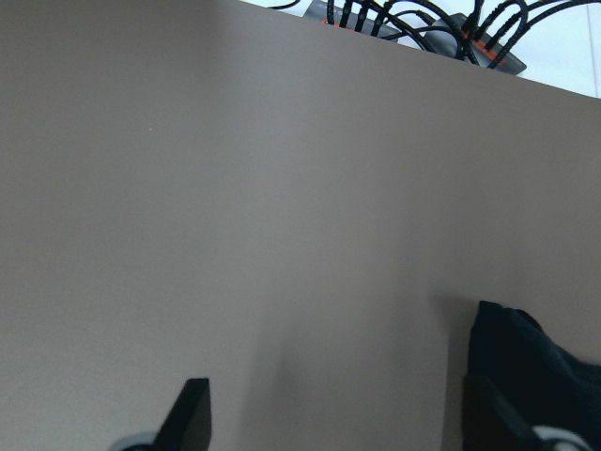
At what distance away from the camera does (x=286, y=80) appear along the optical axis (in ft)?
0.979

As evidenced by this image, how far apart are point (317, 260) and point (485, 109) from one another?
175 millimetres

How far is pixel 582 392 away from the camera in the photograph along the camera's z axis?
24.5cm

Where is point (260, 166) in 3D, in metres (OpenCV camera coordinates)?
(-0.025, -0.038, 0.272)

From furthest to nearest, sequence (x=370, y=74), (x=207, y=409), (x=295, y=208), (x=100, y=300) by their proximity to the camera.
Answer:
1. (x=370, y=74)
2. (x=295, y=208)
3. (x=100, y=300)
4. (x=207, y=409)

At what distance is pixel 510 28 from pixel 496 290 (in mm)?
245

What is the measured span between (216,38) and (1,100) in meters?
0.138

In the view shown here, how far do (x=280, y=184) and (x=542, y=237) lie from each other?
0.586 feet

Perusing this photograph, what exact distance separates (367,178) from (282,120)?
0.222ft

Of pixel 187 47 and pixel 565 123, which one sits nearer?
pixel 187 47

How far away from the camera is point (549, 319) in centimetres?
27.2

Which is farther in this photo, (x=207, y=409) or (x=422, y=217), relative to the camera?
(x=422, y=217)

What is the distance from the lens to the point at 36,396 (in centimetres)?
20.8

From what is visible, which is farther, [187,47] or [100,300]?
[187,47]

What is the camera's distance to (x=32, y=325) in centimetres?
21.9

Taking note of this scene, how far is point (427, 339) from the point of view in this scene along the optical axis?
25.3 centimetres

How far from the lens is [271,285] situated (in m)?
0.248

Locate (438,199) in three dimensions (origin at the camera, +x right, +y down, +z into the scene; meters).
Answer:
(0.090, -0.019, 0.287)

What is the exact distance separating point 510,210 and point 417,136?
8.0cm

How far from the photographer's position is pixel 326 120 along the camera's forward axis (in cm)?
29.3

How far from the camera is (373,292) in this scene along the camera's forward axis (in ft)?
0.843

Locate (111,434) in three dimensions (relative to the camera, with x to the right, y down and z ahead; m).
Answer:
(-0.091, 0.099, 0.208)

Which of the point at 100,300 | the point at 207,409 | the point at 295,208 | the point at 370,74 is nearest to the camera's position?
the point at 207,409
